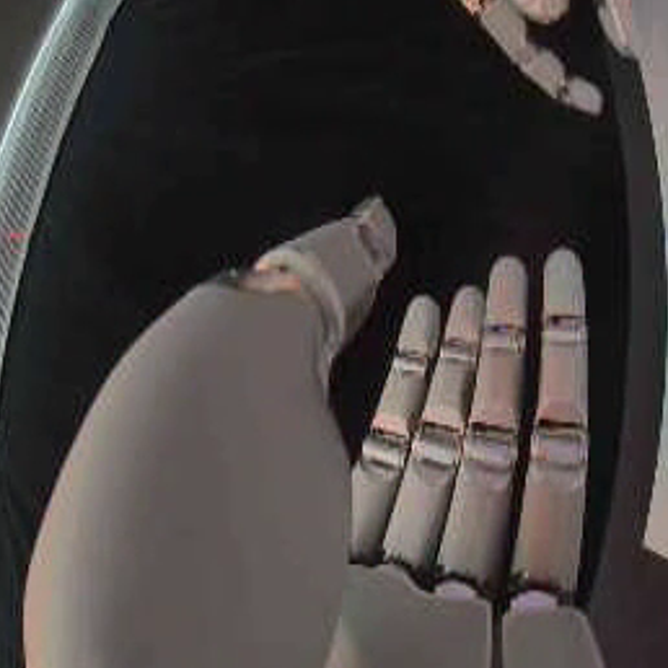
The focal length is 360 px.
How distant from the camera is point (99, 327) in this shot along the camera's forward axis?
0.65 metres

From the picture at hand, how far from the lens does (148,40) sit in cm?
86.6

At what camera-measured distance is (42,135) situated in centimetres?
87.4

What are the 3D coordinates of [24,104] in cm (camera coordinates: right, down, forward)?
(-105.1, -66.2, 82.2)

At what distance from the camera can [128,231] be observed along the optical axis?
2.253 feet

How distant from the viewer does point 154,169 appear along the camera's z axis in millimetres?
697

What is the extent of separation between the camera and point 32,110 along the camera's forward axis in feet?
2.77

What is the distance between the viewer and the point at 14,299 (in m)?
0.82

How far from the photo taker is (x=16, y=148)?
81.3 cm

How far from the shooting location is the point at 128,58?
2.875 feet
